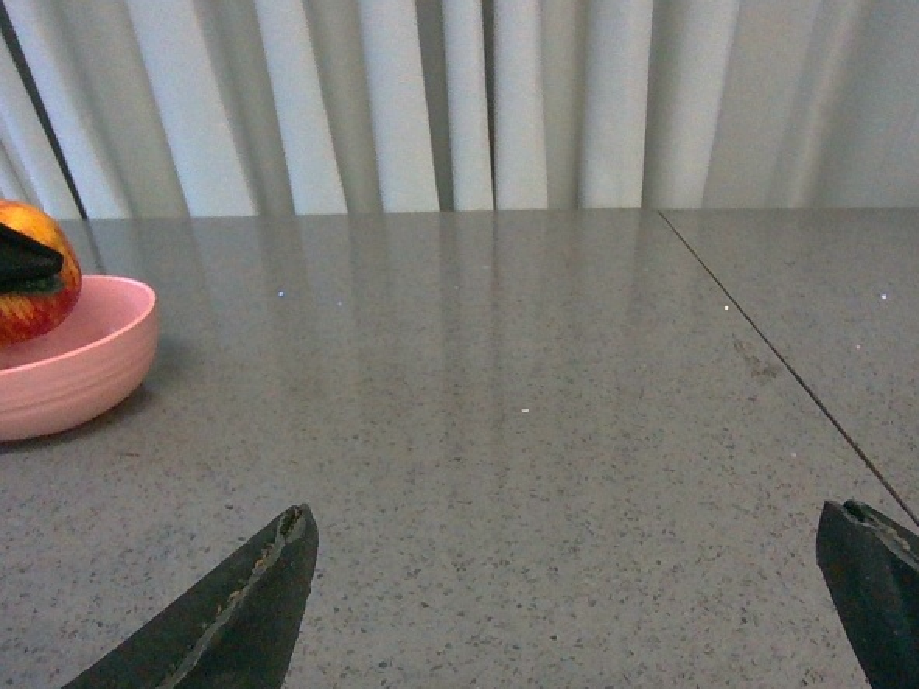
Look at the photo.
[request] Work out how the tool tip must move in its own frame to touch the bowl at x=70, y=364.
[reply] 21.0 cm left; 6.9 cm down; 17.7 cm forward
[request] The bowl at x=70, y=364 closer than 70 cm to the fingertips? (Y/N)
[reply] Y
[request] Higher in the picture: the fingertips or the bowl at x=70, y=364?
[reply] the bowl at x=70, y=364
